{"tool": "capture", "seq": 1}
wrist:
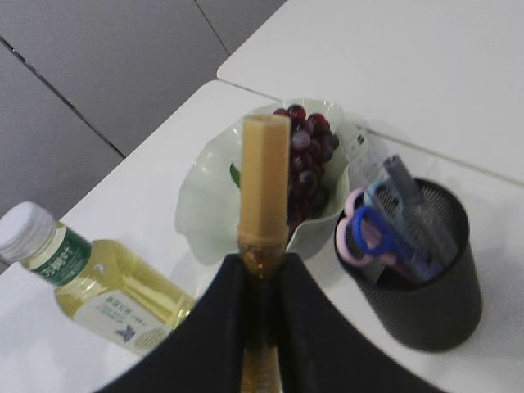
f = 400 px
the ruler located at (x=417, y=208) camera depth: 28 centimetres
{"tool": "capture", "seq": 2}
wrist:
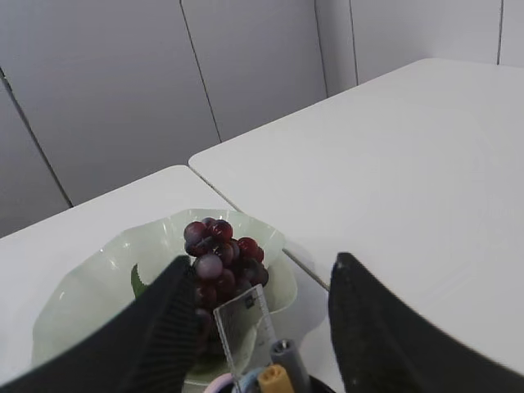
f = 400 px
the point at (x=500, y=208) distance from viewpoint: 43 centimetres
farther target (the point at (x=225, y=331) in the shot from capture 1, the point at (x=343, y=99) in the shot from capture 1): The point at (x=343, y=99) in the shot from capture 1
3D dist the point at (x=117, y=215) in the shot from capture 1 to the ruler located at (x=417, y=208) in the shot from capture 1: 47 centimetres
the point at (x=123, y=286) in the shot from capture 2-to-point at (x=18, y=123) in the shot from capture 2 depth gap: 49 centimetres
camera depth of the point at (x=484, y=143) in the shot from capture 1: 40 centimetres
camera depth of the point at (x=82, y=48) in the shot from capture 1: 97 centimetres
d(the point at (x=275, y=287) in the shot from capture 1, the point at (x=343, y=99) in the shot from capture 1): 47 centimetres
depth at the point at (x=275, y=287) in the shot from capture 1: 11 centimetres
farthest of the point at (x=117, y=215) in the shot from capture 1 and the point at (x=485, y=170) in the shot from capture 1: The point at (x=117, y=215) in the shot from capture 1
